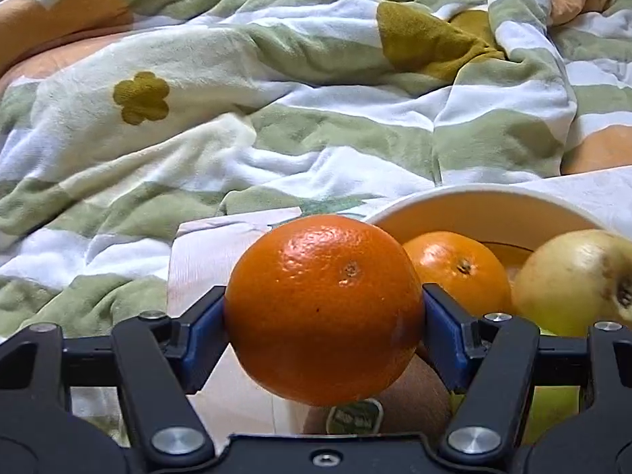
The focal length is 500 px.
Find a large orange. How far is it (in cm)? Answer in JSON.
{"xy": [324, 299], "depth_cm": 12.0}
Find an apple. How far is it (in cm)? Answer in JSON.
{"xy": [585, 277], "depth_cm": 17.5}
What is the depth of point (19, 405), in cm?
6.1
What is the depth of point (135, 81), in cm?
52.7
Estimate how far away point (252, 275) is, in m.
0.128
